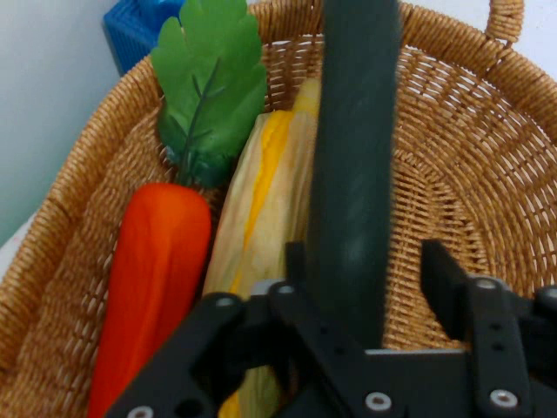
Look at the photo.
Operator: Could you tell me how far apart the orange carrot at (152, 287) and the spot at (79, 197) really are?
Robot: 2.1 inches.
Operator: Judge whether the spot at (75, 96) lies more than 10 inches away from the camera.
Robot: Yes.
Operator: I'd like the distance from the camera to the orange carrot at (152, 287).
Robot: 9.7 inches.
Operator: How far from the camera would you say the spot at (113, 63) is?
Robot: 22.7 inches.
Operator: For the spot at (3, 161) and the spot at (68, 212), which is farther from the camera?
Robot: The spot at (3, 161).
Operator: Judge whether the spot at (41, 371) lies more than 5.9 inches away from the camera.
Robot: Yes.
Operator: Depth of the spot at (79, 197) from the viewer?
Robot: 9.6 inches.
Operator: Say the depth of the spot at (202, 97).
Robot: 10.8 inches.
